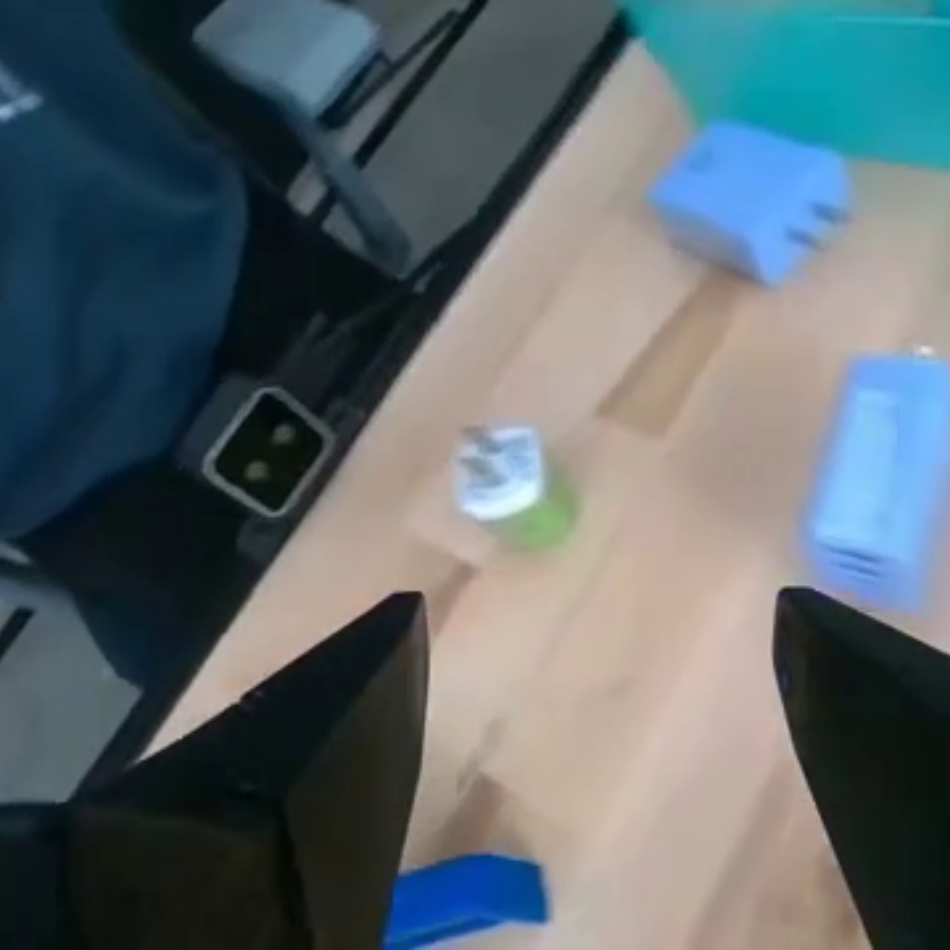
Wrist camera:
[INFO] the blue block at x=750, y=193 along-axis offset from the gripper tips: 223 mm
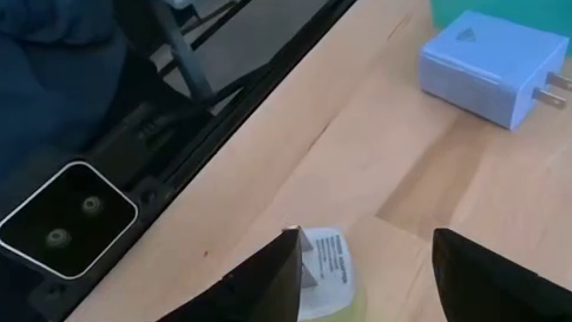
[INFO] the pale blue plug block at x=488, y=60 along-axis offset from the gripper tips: 98 mm
